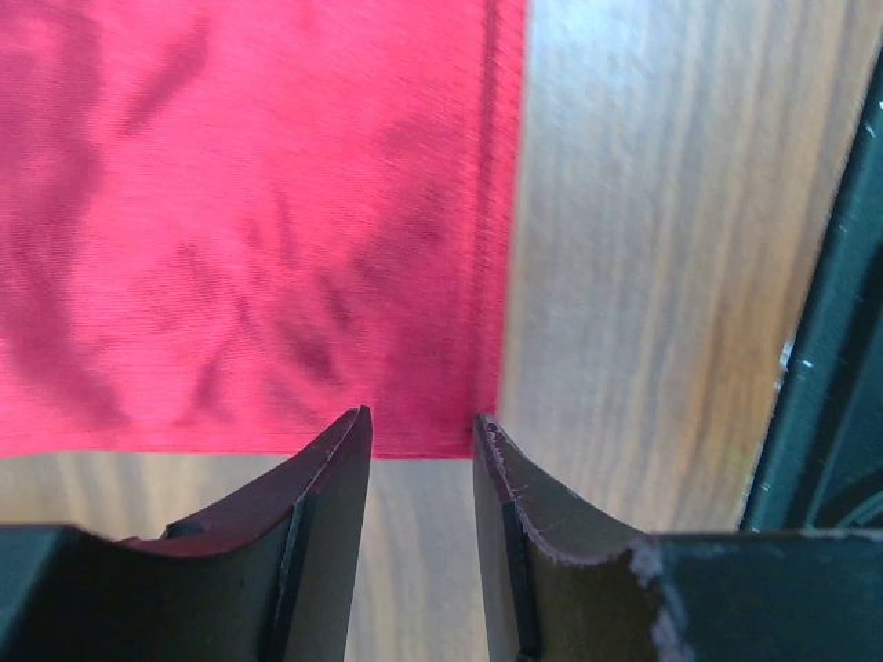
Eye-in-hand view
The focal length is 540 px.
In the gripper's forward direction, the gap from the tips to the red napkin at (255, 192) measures 4.6 centimetres.
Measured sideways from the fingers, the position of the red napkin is 4.4 centimetres left.
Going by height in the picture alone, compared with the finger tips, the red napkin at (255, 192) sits higher.
